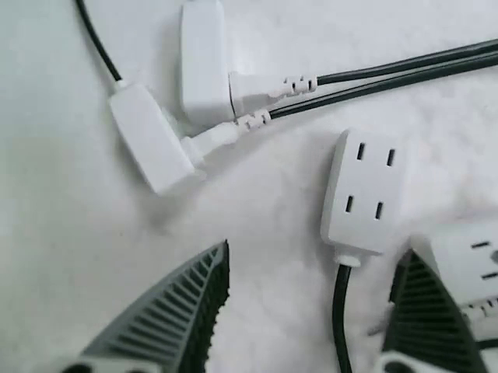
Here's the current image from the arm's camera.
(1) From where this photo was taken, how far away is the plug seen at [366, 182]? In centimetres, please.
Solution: 14.5
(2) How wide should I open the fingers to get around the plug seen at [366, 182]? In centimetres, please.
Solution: 2.9
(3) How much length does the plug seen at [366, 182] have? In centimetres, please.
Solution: 5.7
